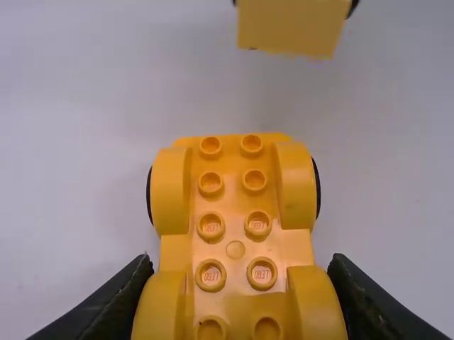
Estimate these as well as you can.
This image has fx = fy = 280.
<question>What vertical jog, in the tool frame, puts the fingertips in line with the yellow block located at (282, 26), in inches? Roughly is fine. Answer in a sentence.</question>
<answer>In the end effector frame, the vertical misalignment between the approach axis and the yellow block located at (282, 26) is 3 in up.</answer>
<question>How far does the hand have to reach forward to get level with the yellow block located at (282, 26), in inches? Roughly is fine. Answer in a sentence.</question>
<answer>Measured along the approach axis, the fingertips are short of the yellow block located at (282, 26) by 1 in.</answer>
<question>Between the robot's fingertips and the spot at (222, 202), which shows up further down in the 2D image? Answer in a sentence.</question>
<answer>The robot's fingertips are further down in the 2D image.</answer>
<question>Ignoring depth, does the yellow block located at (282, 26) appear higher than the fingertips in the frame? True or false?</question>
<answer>True.</answer>
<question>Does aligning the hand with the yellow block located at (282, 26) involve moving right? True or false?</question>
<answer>True.</answer>
